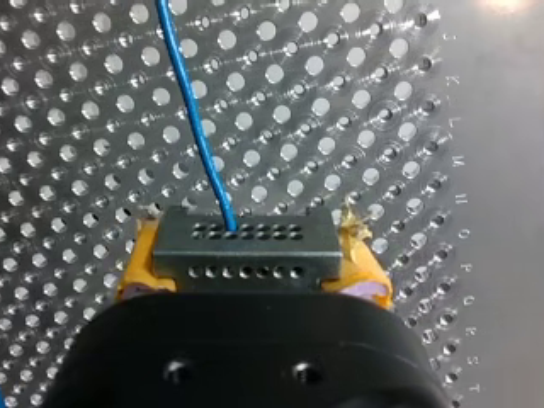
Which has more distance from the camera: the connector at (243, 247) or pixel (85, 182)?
It's pixel (85, 182).
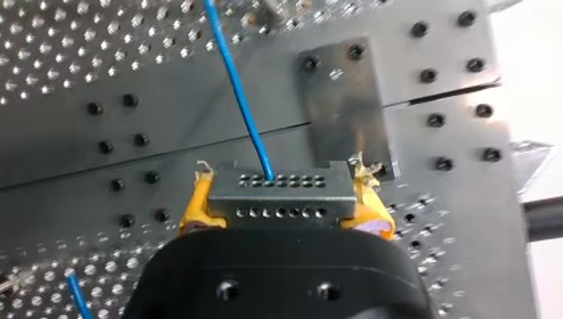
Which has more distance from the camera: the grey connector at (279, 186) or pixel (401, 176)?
It's pixel (401, 176).
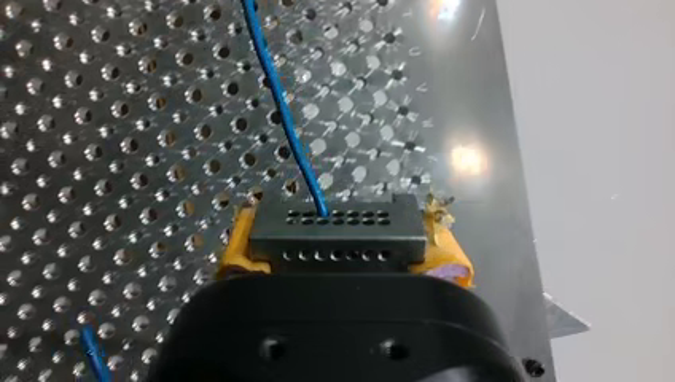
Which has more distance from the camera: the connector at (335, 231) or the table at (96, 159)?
It's the table.
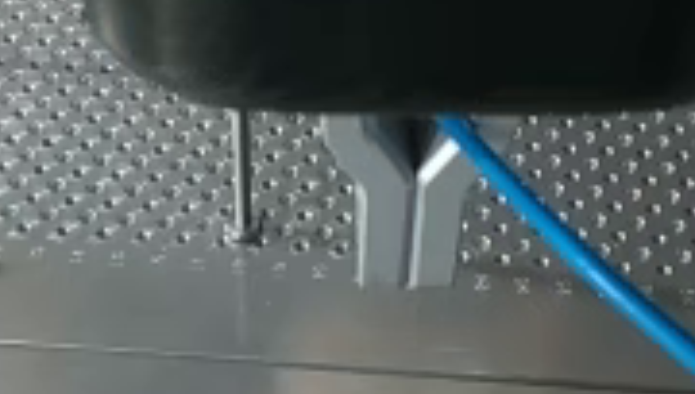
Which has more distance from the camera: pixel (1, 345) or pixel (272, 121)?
It's pixel (272, 121).
